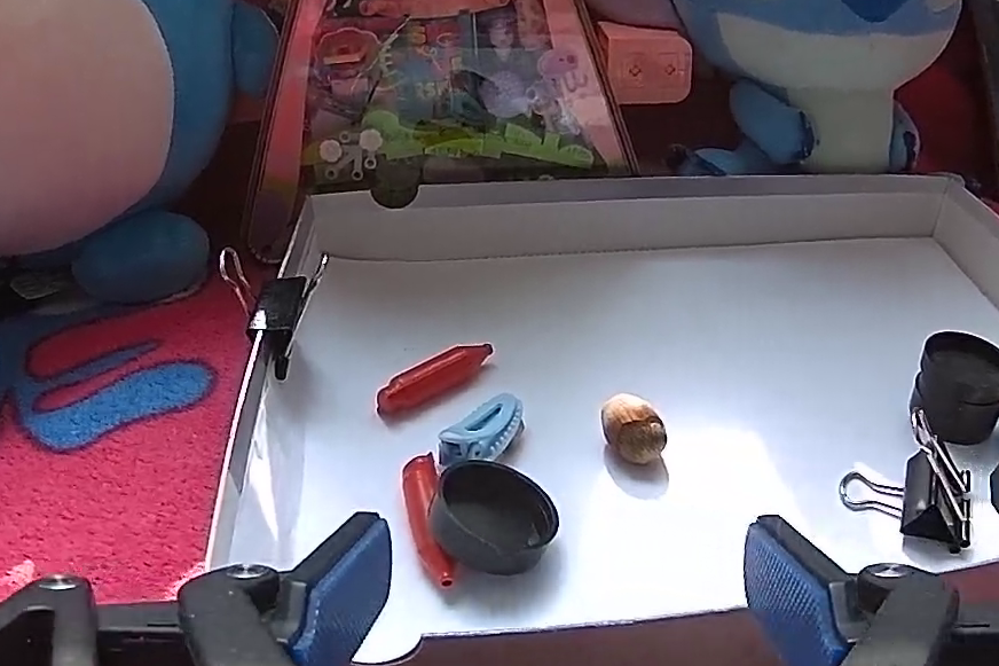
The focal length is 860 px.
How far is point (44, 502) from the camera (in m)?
0.226
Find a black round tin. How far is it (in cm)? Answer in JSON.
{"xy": [965, 383], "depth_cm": 26.4}
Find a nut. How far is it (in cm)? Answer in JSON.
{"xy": [632, 426], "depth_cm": 25.3}
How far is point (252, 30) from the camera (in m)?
0.331
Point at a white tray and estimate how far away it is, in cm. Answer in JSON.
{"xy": [692, 277], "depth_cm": 35.6}
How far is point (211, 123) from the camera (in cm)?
32.9
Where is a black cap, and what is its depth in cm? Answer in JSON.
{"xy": [493, 517], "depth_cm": 22.3}
